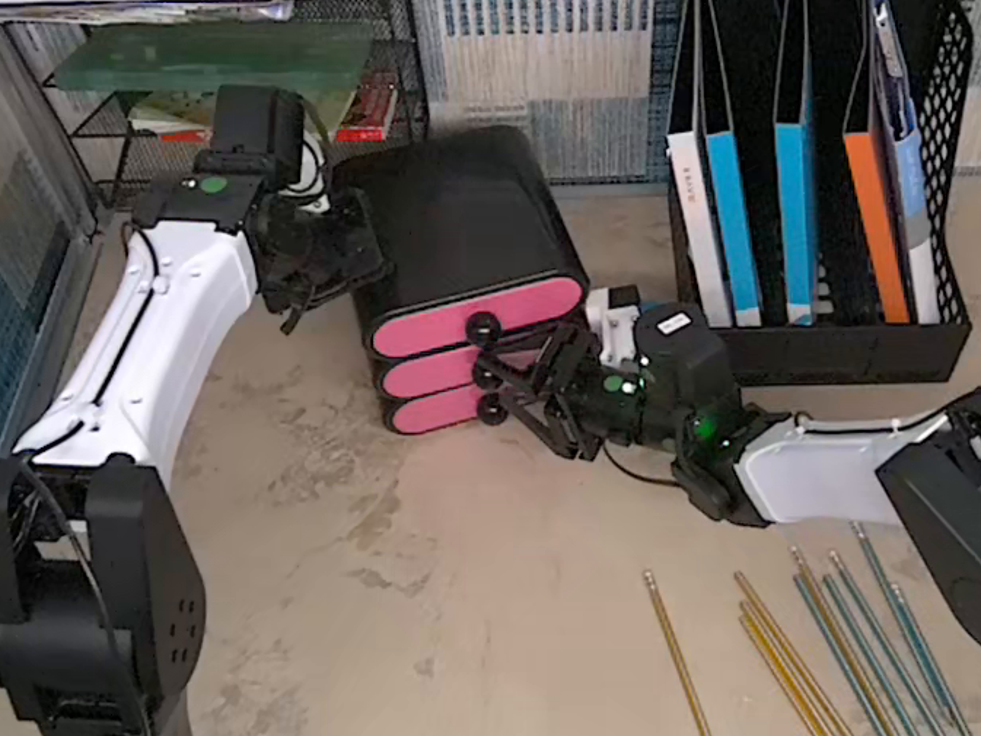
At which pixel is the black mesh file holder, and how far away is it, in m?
(805, 223), 0.923 m
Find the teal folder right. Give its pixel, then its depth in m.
(795, 172), 0.878 m
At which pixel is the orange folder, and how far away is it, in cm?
(889, 267), 97.0 cm
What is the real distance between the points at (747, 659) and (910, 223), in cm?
38.1
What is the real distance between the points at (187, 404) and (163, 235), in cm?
11.2
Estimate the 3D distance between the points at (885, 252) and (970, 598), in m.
0.419
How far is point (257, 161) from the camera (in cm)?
72.1
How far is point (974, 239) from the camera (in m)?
1.209
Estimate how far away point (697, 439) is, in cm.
82.0
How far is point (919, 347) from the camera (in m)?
1.020
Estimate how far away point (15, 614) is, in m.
0.507
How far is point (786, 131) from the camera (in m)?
0.850
